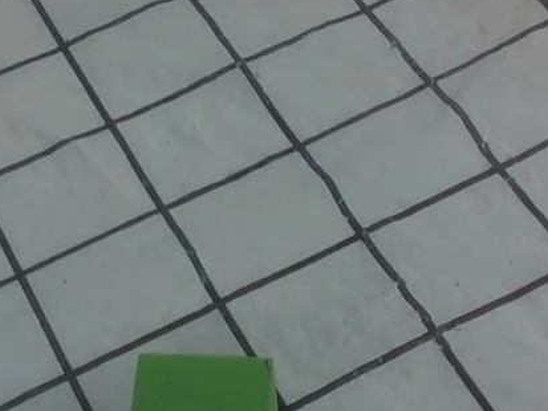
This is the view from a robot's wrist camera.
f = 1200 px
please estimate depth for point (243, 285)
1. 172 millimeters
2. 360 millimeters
2
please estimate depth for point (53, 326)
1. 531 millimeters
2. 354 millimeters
2
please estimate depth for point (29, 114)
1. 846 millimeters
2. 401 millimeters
2
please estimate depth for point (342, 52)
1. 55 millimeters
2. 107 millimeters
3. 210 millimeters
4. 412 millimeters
4
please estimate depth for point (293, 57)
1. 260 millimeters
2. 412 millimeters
2
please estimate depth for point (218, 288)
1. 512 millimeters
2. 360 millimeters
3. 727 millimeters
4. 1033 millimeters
2
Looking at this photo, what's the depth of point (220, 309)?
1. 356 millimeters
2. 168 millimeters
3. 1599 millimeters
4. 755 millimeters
1
